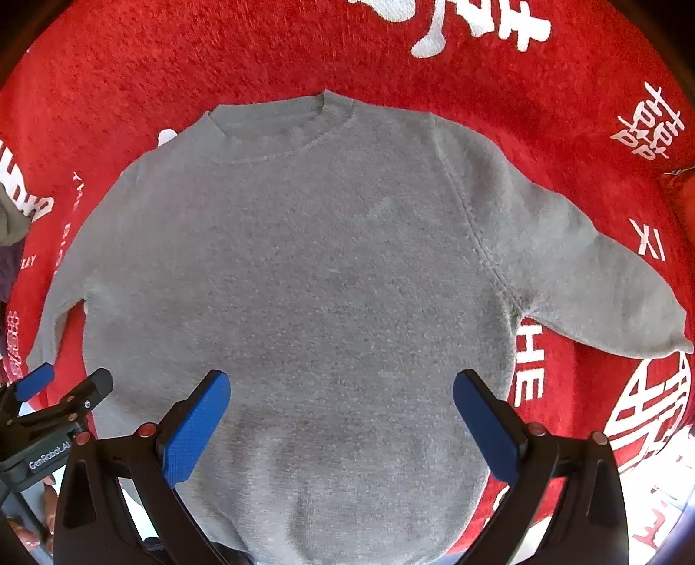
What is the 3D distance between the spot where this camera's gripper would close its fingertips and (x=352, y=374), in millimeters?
51

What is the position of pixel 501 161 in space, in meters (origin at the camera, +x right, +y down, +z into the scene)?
(0.152, -0.125, 0.194)

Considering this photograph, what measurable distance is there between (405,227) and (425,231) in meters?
0.01

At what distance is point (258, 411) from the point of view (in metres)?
0.18

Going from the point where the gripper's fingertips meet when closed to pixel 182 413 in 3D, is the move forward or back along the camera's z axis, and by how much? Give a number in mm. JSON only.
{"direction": "back", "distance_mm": 56}

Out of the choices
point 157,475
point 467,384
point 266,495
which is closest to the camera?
point 157,475

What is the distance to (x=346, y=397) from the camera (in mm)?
173

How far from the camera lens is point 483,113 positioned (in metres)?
0.20

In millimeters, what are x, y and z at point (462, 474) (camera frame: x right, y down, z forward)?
(95, 140, 155)

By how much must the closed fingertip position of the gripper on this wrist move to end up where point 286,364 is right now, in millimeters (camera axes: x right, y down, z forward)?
(-39, 14, 51)

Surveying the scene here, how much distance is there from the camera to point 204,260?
196 millimetres

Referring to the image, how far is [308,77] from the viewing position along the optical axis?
191 mm

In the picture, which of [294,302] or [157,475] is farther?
[294,302]

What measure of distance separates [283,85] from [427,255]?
21.5 centimetres

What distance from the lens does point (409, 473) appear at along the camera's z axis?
159mm

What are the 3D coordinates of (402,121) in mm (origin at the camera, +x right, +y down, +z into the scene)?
(60, -164, 210)

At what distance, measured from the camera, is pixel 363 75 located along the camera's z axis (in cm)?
18.7

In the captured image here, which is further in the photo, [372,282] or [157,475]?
[372,282]

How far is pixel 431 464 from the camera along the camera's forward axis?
6.27 inches

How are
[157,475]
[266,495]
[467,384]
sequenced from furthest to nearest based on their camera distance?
[266,495]
[467,384]
[157,475]

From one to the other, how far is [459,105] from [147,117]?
35.1 centimetres

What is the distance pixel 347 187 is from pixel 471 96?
168mm

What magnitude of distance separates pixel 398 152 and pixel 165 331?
0.25 meters

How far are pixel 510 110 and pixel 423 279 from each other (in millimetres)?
218

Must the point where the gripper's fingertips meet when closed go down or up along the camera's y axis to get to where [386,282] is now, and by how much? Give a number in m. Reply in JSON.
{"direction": "up", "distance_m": 0.044}

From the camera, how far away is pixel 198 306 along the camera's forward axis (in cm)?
19.1
